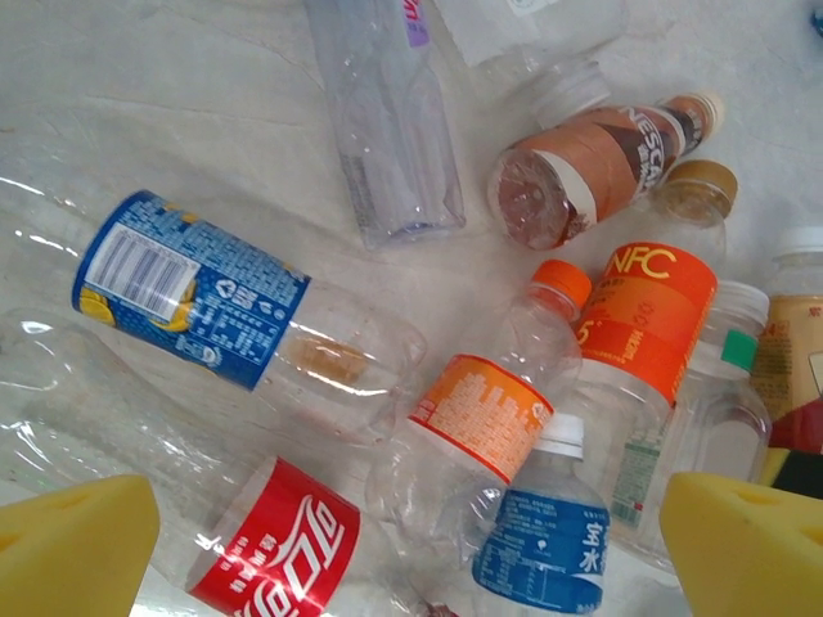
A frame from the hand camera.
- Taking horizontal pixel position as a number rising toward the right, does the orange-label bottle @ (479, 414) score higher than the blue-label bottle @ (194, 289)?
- yes
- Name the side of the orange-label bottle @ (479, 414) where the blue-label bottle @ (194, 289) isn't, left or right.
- right
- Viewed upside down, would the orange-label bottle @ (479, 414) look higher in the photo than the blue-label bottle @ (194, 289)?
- yes
